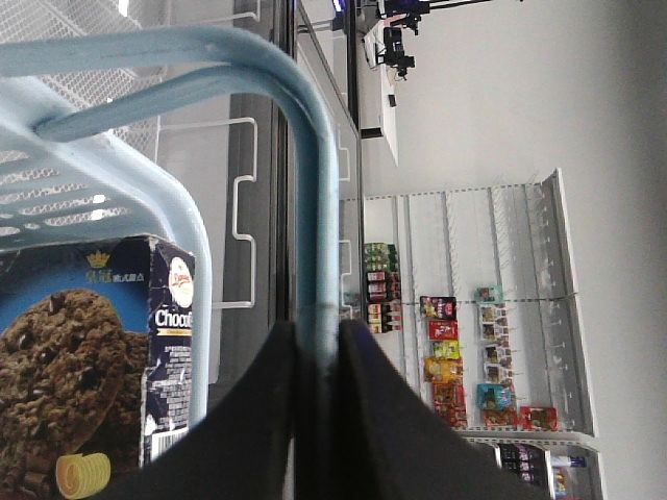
(1) How much farther off is the surface at x=182, y=369 than the surface at x=352, y=411? Tell me briefly.
Solution: By about 14.6 cm.
(2) Measure the straight-line distance from the light blue basket seen at x=99, y=182 to the surface at x=21, y=338. Answer in a sentence.
Solution: They're about 7.3 cm apart.
(3) Camera-to-surface at x=128, y=395 range? Tell me briefly.
Solution: Looks like 20.8 cm.
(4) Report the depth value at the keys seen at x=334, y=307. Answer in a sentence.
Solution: This photo doesn't show any keys.
